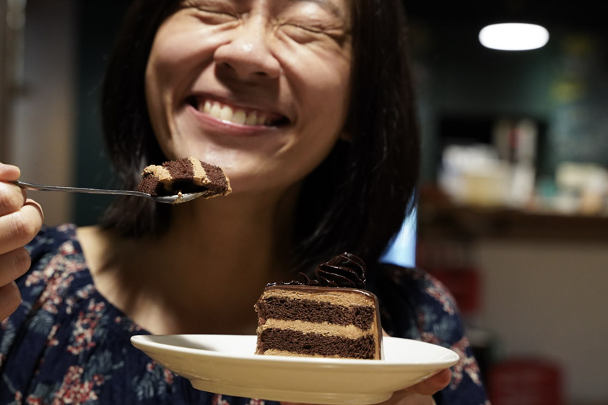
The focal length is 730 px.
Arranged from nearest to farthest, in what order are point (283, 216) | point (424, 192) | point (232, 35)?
1. point (232, 35)
2. point (283, 216)
3. point (424, 192)

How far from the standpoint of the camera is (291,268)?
5.14ft

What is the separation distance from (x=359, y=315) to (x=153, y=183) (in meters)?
0.43

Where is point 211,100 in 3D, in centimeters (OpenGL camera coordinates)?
(-17, 19, -134)

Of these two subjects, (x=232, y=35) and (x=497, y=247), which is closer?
(x=232, y=35)

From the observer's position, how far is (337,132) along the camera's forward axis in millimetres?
1498

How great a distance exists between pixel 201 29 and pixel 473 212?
213 inches

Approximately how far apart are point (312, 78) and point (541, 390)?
5686 mm

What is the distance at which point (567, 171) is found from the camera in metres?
8.13

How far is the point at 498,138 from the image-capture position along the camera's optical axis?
423 inches

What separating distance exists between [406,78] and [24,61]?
4178mm

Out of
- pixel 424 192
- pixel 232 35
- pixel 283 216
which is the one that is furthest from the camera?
pixel 424 192

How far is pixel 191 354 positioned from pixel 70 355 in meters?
0.65

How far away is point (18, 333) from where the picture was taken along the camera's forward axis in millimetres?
1476

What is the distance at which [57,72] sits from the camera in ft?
17.6

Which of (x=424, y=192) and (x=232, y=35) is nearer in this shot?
(x=232, y=35)

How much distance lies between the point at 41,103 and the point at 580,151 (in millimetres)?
9435

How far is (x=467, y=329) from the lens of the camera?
19.3 feet

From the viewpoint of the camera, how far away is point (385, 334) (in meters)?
1.61

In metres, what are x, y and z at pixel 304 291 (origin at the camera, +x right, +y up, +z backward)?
(0.00, -0.16, -1.34)

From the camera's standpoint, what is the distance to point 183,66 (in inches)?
53.0

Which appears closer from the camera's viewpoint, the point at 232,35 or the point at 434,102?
the point at 232,35

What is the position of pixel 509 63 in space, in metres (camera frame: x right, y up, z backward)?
(3.06, 2.06, -10.71)
